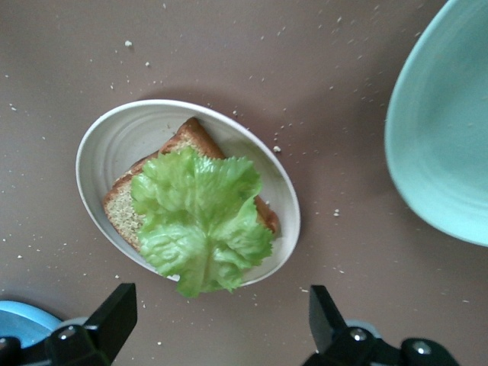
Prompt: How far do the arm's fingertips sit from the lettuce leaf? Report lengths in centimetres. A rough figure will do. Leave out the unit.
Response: 5

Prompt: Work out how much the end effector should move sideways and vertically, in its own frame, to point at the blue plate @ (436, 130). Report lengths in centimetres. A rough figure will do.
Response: right by 13, then up by 9

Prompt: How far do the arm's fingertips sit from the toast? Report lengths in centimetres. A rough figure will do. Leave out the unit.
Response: 15

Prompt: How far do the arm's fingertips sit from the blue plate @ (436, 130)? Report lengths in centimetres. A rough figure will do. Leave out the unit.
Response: 17

